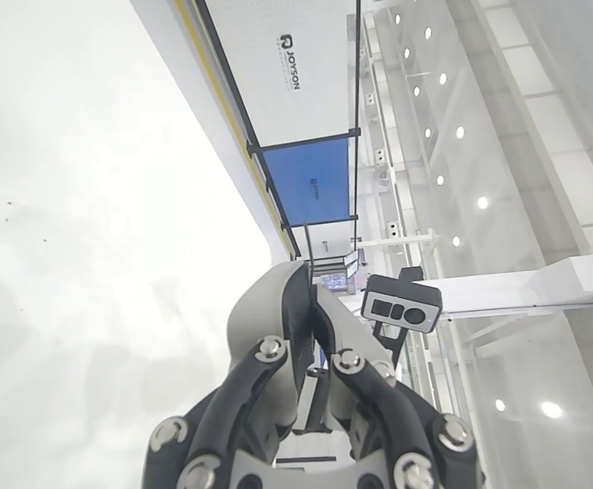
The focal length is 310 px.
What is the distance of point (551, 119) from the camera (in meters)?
2.818

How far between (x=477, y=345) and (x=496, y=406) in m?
0.792

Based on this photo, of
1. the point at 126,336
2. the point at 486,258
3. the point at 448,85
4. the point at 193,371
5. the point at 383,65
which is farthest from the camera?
the point at 383,65

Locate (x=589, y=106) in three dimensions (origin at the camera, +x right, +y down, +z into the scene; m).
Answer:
(2.651, -1.259, 2.642)

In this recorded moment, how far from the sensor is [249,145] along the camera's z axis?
8.391 ft

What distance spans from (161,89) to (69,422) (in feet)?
1.300

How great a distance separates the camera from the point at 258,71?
2.091 meters

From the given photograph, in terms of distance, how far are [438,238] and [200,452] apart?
520.6cm

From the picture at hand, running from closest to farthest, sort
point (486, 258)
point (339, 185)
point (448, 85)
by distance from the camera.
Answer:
point (339, 185), point (486, 258), point (448, 85)

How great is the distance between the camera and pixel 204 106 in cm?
197.3

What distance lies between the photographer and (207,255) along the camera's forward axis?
481 mm

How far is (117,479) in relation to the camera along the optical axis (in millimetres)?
230

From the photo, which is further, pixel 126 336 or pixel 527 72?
pixel 527 72

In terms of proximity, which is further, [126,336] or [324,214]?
[324,214]

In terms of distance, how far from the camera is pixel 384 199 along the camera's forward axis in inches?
213.37

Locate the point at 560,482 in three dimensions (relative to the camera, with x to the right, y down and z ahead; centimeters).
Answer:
(251.5, 222.7, 230.5)

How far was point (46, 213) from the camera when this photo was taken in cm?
22.1

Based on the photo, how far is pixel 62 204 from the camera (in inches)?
9.27

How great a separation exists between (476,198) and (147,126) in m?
4.322

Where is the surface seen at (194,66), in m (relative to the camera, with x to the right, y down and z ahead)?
(-0.602, -1.045, 1.898)

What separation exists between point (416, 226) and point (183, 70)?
14.464 feet

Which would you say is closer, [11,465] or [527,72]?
[11,465]

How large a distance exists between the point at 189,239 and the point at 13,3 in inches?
10.53
